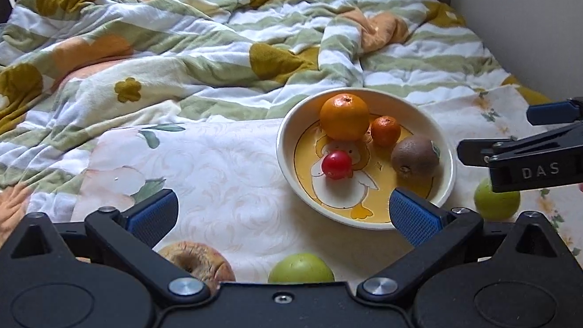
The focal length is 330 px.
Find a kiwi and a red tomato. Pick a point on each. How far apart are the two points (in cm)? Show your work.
Kiwi: at (415, 156), depth ≈ 31.3 cm
Red tomato: at (336, 165), depth ≈ 32.5 cm
Gap across the image ≈ 8.1 cm
Depth gap = 32.5 − 31.3 = 1.2 cm
Distance = √(gap across the image² + depth gap²) = √(8.1² + 1.2²) = 8.2 cm
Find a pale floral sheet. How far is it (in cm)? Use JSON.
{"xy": [230, 174], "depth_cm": 34.7}
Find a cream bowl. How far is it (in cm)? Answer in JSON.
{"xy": [447, 161], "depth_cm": 32.6}
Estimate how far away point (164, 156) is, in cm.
36.3
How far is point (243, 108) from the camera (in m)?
0.691
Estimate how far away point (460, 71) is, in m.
0.813
